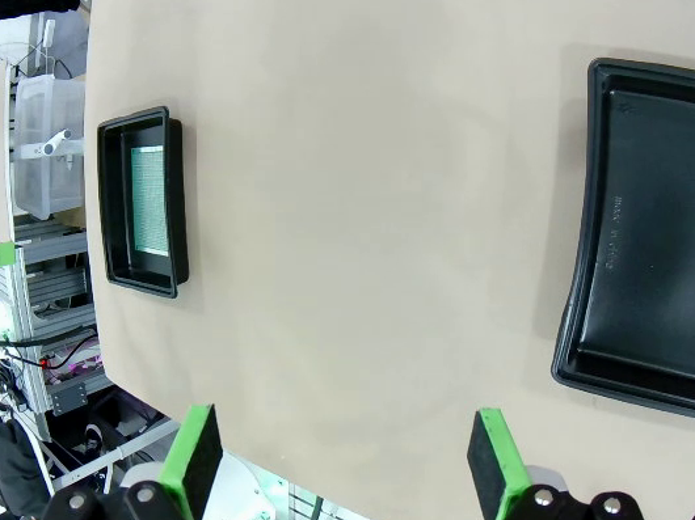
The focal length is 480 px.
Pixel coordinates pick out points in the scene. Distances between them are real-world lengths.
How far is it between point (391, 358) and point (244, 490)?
467 mm

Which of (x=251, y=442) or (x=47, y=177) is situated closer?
(x=251, y=442)

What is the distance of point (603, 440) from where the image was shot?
27.3 centimetres

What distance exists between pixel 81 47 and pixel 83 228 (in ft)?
3.993

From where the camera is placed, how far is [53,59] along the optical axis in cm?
226.8

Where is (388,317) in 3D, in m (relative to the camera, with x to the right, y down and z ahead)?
(0.031, 0.043, 0.351)

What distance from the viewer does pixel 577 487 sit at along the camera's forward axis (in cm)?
28.7

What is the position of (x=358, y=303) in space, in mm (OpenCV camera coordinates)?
(9, 34, 363)

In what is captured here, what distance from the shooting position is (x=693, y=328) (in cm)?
23.2

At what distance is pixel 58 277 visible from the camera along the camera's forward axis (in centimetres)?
191.5

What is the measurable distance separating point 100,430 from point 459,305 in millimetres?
2278

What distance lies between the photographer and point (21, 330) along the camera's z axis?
1269mm

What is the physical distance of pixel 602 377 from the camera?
245mm

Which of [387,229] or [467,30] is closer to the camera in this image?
[467,30]

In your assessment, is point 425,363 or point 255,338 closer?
point 425,363

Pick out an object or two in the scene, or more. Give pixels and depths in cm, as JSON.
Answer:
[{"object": "empty black tray", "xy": [673, 303], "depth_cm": 23.8}]

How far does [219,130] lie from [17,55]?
2993 mm

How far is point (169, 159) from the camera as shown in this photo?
42.4 cm
